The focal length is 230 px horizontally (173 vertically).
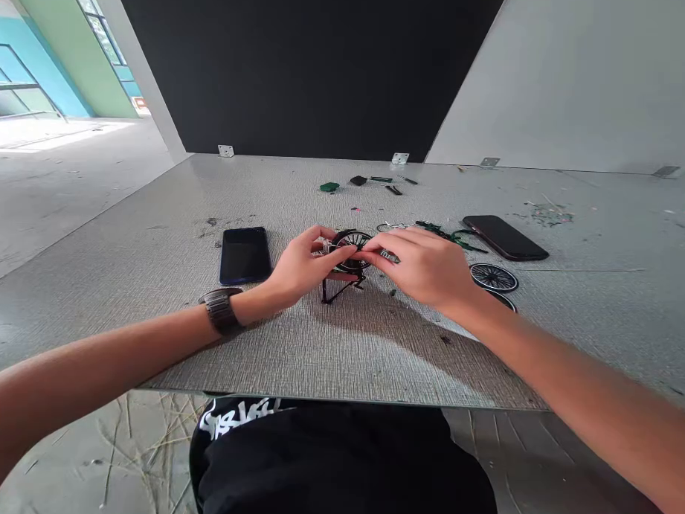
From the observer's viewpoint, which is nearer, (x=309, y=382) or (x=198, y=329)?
(x=198, y=329)

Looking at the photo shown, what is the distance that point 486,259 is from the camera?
421 millimetres

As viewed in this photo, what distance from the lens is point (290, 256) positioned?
25.3 cm

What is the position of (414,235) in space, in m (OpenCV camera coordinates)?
(0.073, -0.030, 0.254)

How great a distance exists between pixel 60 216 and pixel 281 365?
2.286 meters

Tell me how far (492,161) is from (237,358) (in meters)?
0.997

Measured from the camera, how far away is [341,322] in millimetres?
287

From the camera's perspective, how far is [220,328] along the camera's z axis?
0.216m

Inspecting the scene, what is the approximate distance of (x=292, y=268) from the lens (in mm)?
241

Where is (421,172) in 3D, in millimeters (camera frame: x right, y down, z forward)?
(232, -338, 731)

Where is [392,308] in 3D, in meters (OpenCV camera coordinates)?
(0.063, 0.088, 0.314)

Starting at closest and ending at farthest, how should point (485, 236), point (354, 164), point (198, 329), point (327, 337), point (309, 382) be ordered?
point (198, 329) < point (309, 382) < point (327, 337) < point (485, 236) < point (354, 164)

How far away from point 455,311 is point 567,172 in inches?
37.95

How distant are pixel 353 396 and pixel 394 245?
19.6 cm

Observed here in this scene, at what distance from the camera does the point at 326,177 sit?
628 millimetres

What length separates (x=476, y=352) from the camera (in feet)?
0.936

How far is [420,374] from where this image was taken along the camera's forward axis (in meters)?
0.255

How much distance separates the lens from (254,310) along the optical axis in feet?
0.736

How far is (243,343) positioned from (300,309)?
8.3 centimetres

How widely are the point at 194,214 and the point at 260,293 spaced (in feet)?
1.121

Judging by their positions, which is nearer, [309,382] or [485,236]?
[309,382]

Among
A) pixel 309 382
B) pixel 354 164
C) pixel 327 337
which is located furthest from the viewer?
pixel 354 164

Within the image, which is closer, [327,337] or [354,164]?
[327,337]
